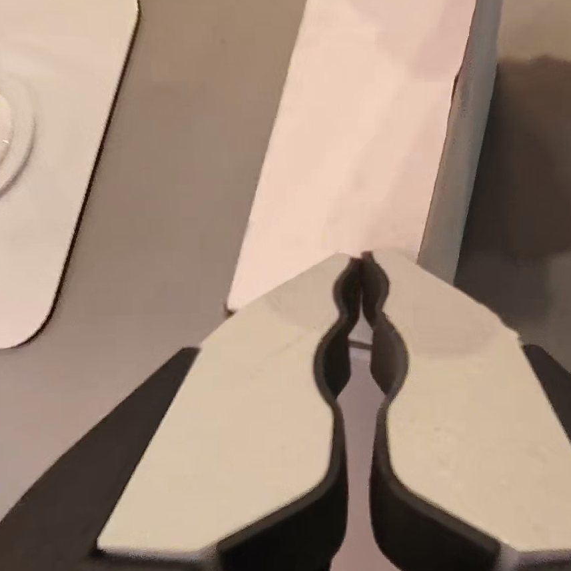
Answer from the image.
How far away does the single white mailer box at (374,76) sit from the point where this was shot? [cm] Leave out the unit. 15.4
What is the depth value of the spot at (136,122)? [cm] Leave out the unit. 32.1
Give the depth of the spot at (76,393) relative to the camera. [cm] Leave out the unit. 29.8
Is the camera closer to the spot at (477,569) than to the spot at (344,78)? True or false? true
